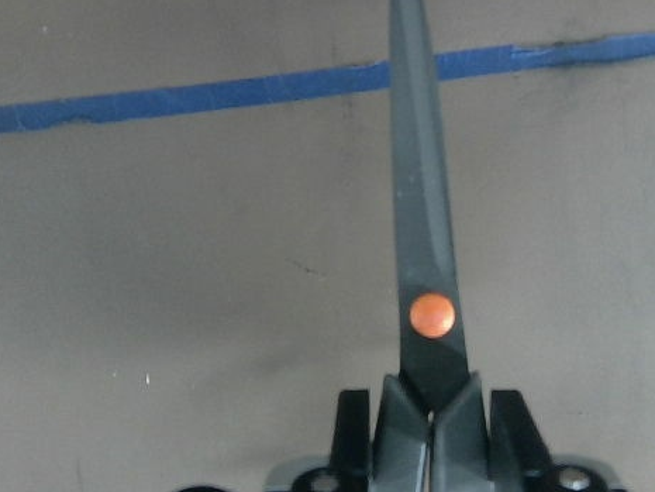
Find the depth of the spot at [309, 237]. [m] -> 0.256 metres
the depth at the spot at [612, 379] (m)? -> 0.261 metres
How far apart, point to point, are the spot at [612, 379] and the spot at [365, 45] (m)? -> 0.167 metres
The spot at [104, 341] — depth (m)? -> 0.263 metres
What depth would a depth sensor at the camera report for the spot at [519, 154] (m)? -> 0.248 metres
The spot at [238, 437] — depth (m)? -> 0.270 metres
